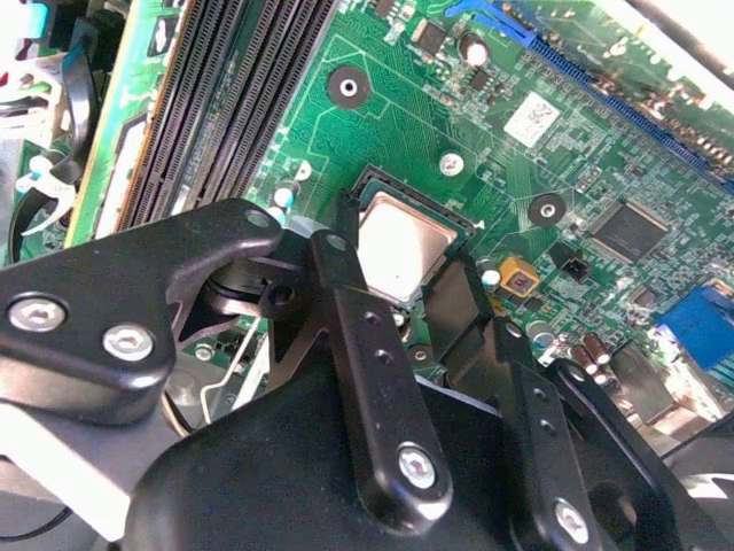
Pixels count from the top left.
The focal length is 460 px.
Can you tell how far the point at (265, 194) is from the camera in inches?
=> 5.9 inches.
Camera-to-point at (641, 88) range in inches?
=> 3.4 inches.
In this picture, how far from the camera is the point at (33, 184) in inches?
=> 5.3 inches.
